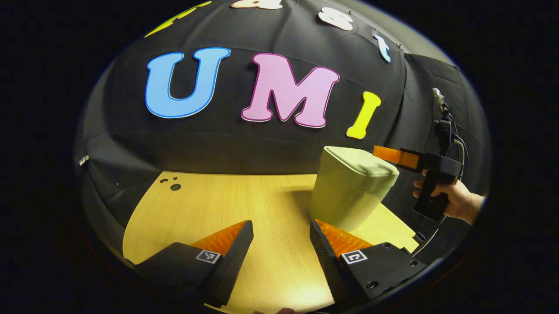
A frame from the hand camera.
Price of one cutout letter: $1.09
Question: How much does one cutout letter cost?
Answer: One cutout letter costs $1.09.

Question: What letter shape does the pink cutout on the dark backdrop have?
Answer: A capital M

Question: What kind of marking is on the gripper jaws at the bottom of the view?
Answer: Small black-and-white square markers

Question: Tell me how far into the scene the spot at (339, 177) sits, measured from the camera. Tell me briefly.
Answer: The distance between the lens and the spot at (339, 177) is 33.7 centimetres.

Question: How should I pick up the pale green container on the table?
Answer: Grip its sides gently and keep it upright

